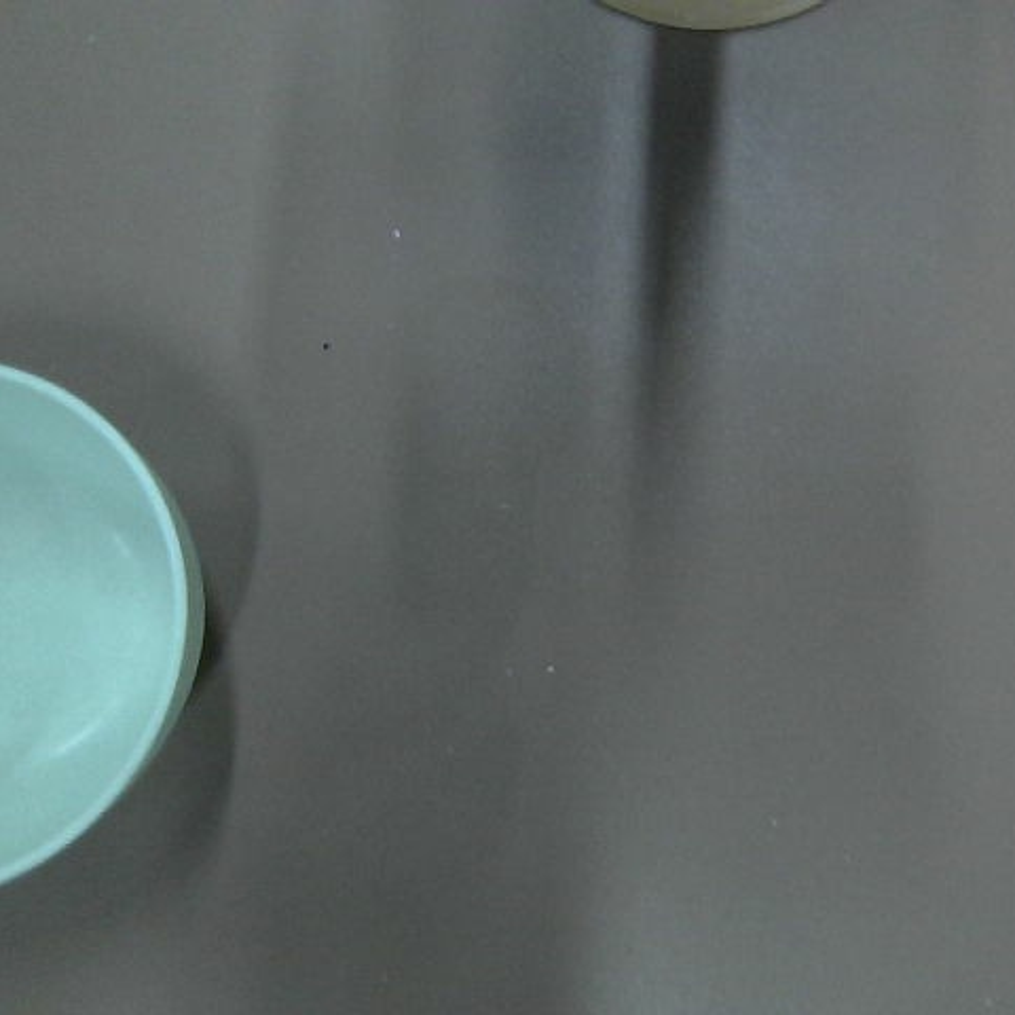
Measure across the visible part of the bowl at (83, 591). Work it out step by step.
True size ≈ 10.9 cm
Opposite edges: (83, 402), (83, 832)
Size in the image = 832 − 402 = 430 px
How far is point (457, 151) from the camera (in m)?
0.327
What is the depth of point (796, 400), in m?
0.319
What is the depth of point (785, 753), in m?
0.305
